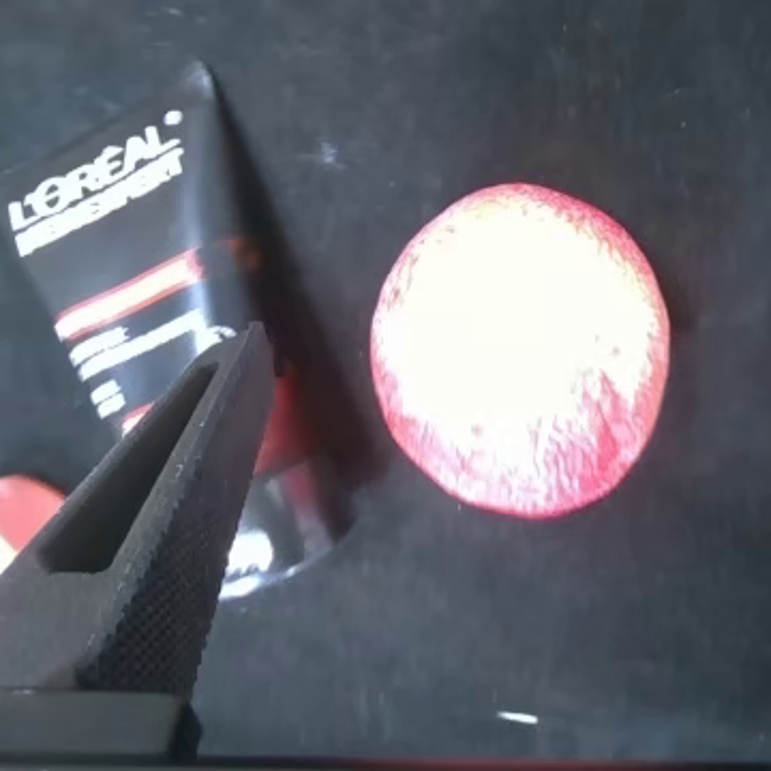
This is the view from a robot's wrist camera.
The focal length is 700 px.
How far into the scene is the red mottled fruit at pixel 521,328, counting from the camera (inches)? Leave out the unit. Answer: 5.1
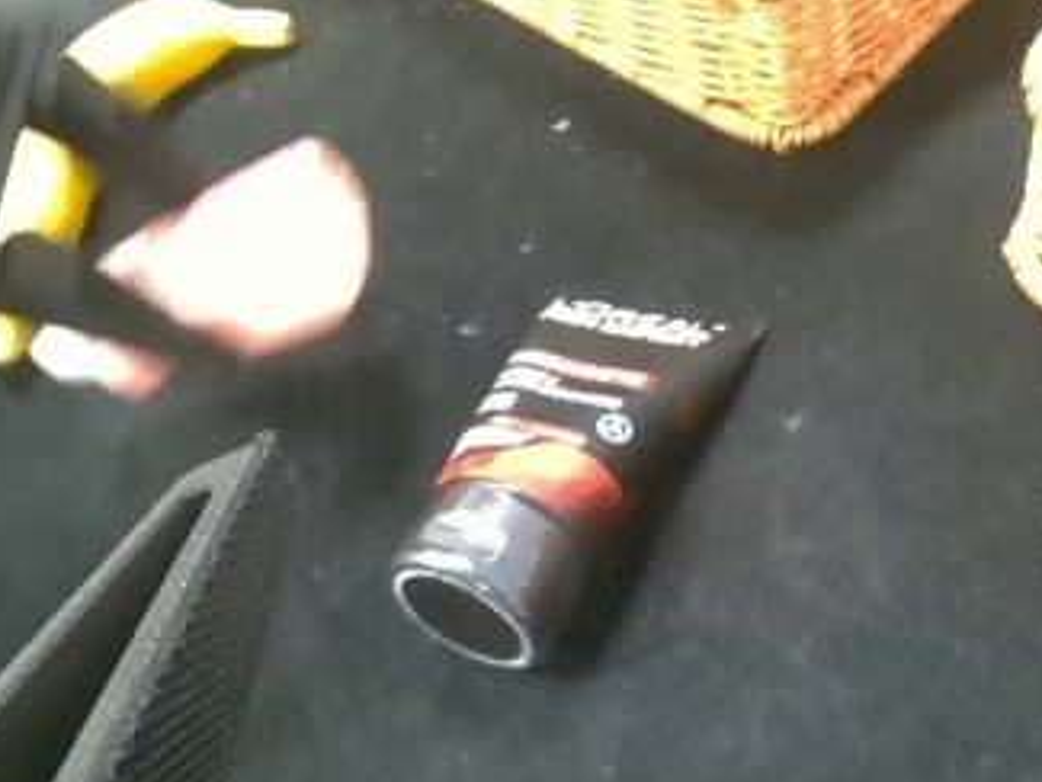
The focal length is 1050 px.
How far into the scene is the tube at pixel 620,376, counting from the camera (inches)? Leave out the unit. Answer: 11.8
